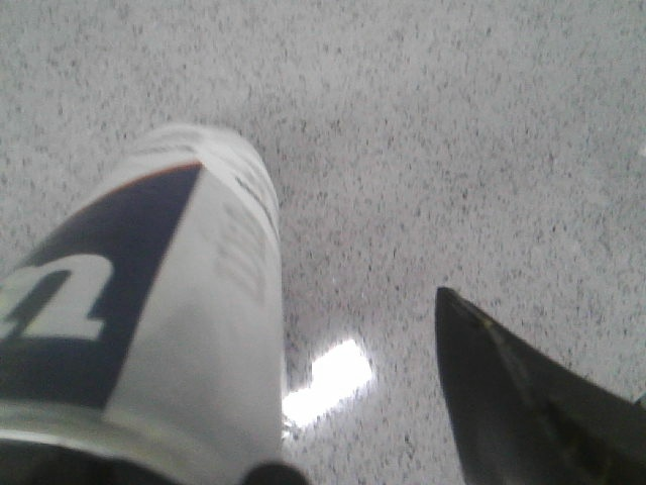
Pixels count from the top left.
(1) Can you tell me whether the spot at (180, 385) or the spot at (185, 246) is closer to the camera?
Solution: the spot at (180, 385)
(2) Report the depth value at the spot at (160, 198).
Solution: 0.155 m
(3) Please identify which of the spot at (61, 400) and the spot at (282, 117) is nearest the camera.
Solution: the spot at (61, 400)
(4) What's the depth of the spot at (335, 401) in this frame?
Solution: 0.264 m
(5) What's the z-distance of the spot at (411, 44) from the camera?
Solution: 0.320 m
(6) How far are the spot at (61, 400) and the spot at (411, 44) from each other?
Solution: 0.295 m
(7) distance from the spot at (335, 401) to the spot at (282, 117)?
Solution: 0.163 m
